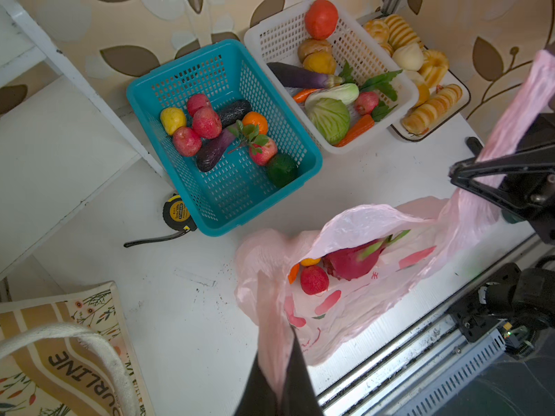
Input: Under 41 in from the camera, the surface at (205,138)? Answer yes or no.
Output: Yes.
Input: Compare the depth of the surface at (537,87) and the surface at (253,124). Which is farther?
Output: Of the surface at (537,87) and the surface at (253,124), the one with the larger depth is the surface at (253,124).
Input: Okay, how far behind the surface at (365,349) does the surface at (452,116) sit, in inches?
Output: Depth-wise, the surface at (452,116) exceeds the surface at (365,349) by 6.0 in.
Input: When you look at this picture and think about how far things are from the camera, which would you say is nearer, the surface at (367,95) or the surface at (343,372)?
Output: Measured from the camera, the closer of the surface at (367,95) and the surface at (343,372) is the surface at (343,372).
